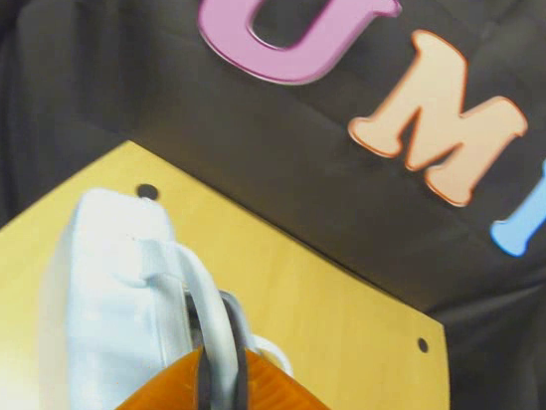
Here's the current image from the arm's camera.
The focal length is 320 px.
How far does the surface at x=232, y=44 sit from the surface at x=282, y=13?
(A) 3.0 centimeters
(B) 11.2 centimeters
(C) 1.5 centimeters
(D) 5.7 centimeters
(B)
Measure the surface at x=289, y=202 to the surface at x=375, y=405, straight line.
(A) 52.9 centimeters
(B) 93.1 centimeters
(A)
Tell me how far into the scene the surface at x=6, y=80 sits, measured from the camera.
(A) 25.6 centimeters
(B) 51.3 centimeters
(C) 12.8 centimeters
(B)
